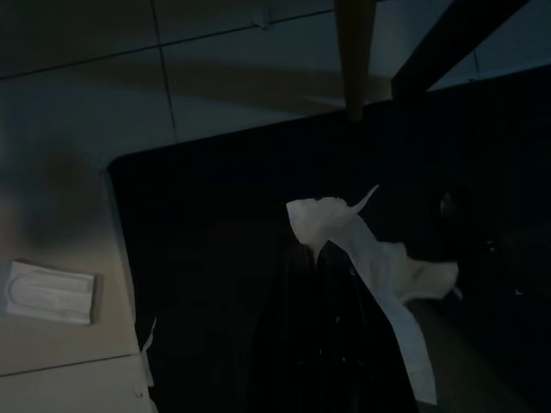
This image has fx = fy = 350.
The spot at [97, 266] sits 66 cm from the camera.
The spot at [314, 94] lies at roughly 66 cm from the camera.
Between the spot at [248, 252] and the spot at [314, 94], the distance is 32 cm.
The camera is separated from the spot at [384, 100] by 66 cm.
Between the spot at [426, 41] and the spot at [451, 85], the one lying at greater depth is the spot at [451, 85].
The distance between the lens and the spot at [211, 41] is 67 cm.
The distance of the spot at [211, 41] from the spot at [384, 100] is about 35 cm.
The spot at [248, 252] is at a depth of 65 cm.
